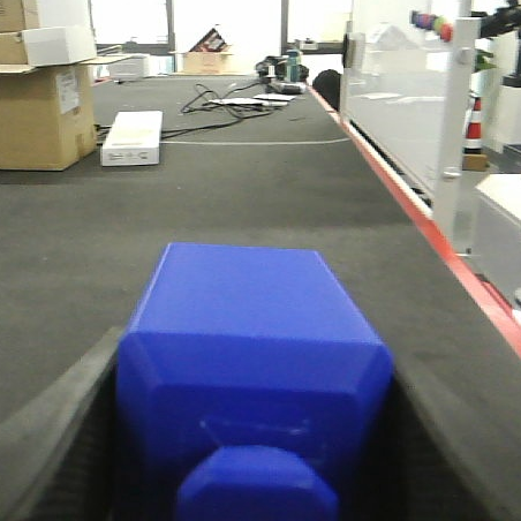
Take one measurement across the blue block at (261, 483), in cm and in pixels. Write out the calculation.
Actual size ~ 2.0 cm
Edge pixels: (183, 483), (325, 483)
Apparent size = 325 - 183 = 142 px
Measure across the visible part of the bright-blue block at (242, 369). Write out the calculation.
Actual size ~ 4.6 cm
Edge pixels: (117, 365), (389, 375)
Apparent size = sqrt((389 - 117)**2 + (375 - 365)**2) = 272 px
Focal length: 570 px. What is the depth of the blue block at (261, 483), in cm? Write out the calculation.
Depth = focal length * actual size / apparent size = 570 * 2.0 / 142 = 8.0 cm
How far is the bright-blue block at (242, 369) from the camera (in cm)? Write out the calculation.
Depth = focal length * actual size / apparent size = 570 * 4.6 / 272 = 9.6 cm
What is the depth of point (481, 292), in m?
0.74
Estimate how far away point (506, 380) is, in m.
0.57
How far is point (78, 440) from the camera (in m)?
0.08
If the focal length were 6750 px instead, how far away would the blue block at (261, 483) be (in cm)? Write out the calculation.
Depth = focal length * actual size / apparent size = 6750 * 2.0 / 142 = 95.1 cm
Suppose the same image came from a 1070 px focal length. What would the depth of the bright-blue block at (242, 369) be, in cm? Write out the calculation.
Depth = focal length * actual size / apparent size = 1070 * 4.6 / 272 = 18.1 cm
